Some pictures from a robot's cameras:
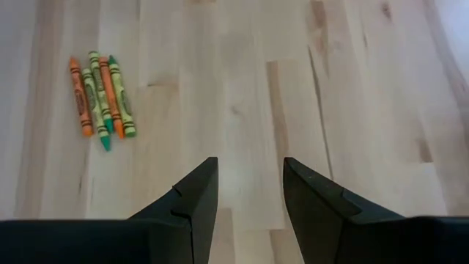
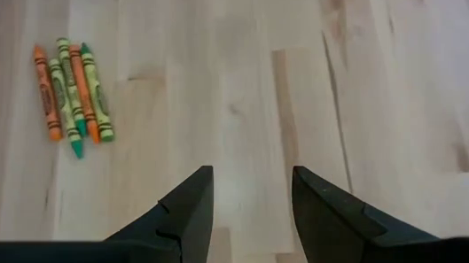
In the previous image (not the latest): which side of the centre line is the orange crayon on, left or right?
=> left
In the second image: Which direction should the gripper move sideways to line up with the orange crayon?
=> left
